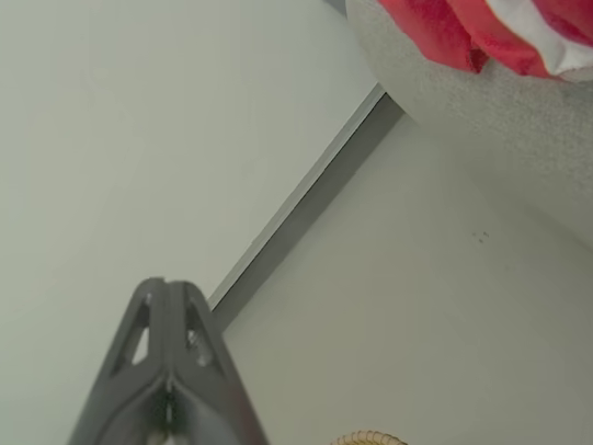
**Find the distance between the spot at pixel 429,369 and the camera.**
Roughly 63.3 cm.

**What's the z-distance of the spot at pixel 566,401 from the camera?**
Depth: 52.7 cm.

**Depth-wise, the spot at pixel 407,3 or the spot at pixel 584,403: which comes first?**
Looks like the spot at pixel 407,3.

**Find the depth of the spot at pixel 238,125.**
Estimated at 76.3 cm.

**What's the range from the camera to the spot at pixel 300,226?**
Maybe 90.6 cm.

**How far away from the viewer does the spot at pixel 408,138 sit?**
About 82.2 cm from the camera.

